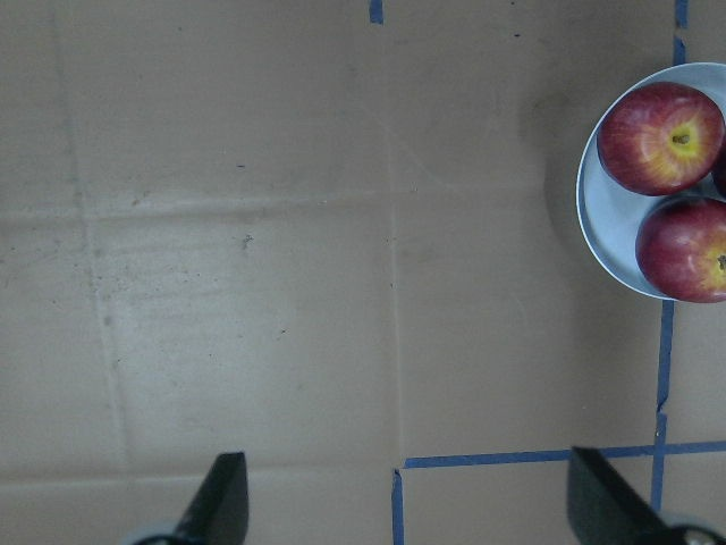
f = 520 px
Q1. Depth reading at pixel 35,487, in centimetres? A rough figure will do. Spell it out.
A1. forty-eight centimetres

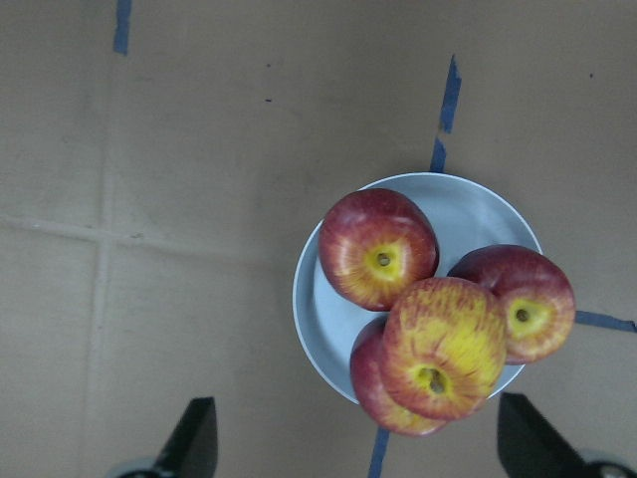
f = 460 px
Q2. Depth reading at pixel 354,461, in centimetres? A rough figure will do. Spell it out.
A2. thirty-eight centimetres

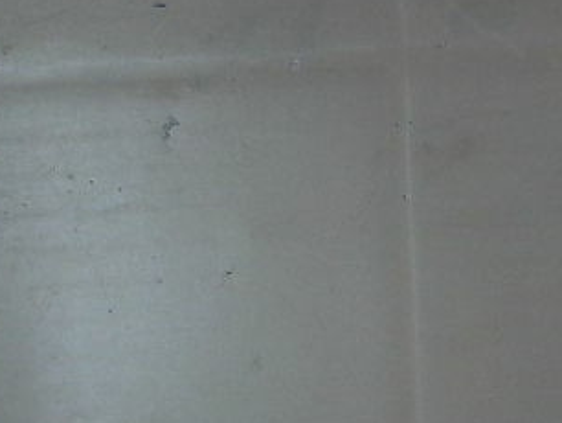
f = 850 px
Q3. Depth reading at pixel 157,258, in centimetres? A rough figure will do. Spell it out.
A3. forty-six centimetres

